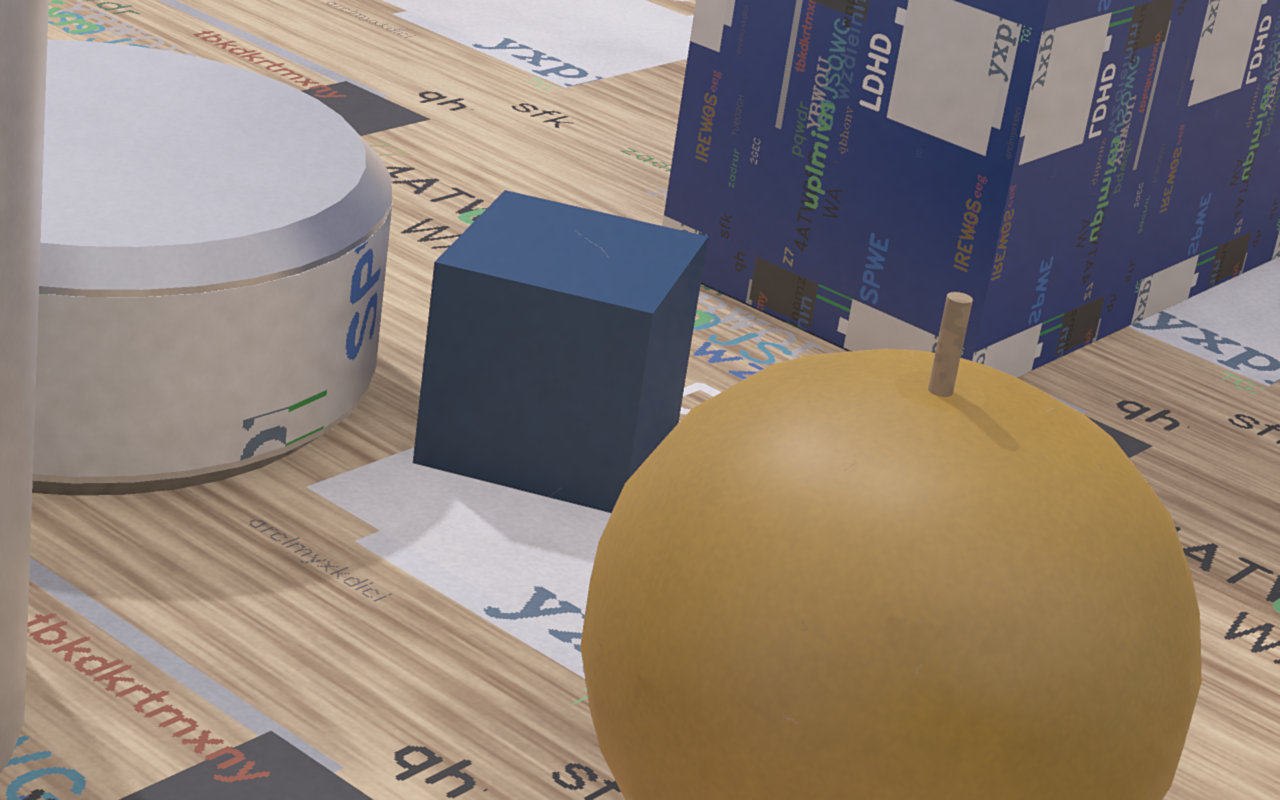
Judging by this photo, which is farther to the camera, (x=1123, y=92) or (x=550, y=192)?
(x=550, y=192)

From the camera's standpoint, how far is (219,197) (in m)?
0.329

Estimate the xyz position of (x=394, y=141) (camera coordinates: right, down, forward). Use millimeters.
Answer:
(-44, -47, 455)

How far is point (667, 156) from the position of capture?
1.534ft

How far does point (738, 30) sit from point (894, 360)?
0.492 feet

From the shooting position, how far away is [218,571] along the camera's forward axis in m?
0.313

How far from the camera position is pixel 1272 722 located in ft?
1.031

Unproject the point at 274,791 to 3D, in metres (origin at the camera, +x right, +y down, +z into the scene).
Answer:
(-0.040, 0.042, 0.273)

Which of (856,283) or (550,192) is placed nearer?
(856,283)

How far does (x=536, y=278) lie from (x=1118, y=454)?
103mm

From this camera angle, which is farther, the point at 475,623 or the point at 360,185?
the point at 360,185

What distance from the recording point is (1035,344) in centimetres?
39.7

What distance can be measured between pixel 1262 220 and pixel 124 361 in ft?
0.730

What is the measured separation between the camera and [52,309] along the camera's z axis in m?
0.308

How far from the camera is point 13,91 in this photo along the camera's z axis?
0.234 meters

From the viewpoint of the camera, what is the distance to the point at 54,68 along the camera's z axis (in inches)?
14.34

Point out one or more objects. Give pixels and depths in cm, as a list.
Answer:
- cube [556, 348]: 33.2 cm

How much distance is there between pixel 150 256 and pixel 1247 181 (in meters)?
0.209
